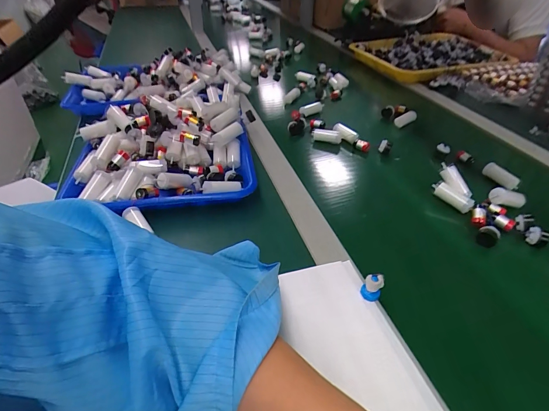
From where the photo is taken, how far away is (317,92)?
0.793m

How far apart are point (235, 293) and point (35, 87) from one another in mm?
2443

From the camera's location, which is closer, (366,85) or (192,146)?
(192,146)

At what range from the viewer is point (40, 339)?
169 mm

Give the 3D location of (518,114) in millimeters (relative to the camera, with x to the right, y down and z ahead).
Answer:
(512, -191, 699)

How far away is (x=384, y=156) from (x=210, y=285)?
1.402ft

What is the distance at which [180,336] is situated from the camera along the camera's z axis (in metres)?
0.230

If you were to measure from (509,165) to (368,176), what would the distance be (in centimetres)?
33.2

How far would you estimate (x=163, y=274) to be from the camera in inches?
9.30

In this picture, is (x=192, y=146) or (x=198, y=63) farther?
(x=198, y=63)

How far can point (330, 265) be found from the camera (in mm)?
367

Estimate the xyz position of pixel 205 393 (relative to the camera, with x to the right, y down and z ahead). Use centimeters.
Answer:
(-4.3, 11.8, 21.0)

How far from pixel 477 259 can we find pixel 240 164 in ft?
1.145

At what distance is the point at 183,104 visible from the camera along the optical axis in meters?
0.518

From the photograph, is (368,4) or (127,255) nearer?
(127,255)

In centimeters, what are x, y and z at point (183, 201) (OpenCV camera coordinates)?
(-11.4, -0.5, 41.9)

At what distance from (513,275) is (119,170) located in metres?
0.528

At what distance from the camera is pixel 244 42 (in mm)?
1081

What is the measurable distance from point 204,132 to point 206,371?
365mm

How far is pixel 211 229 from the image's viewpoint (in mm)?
481

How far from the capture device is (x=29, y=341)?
0.541ft

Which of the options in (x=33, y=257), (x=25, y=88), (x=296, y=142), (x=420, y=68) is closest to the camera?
(x=33, y=257)

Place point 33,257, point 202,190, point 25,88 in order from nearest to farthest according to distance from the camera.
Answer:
point 33,257, point 202,190, point 25,88
